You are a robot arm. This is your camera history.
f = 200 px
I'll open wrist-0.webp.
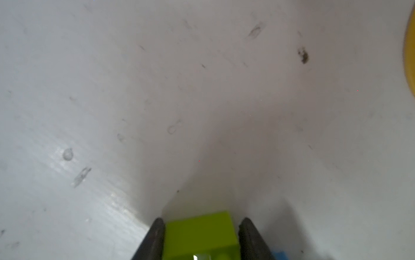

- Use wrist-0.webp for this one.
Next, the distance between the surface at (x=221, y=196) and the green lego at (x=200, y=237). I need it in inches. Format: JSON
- {"value_in": 0.8}
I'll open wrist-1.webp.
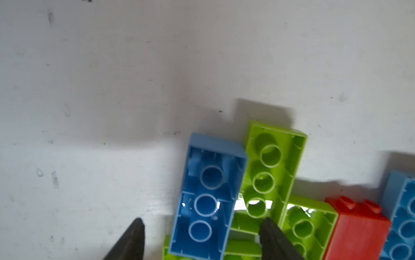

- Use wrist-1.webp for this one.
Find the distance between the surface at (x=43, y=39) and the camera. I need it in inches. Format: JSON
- {"value_in": 4.3}
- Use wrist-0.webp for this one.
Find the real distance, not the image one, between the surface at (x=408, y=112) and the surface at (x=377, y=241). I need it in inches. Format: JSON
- {"value_in": 2.7}
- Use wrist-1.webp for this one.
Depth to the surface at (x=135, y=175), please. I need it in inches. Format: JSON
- {"value_in": 5.2}
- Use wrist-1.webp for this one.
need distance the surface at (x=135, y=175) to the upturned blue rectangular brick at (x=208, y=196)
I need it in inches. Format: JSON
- {"value_in": 2.0}
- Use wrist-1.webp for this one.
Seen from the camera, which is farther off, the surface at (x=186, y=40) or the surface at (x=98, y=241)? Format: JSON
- {"value": "surface at (x=98, y=241)"}
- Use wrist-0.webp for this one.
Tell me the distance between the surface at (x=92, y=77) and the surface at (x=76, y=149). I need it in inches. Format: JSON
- {"value_in": 1.2}
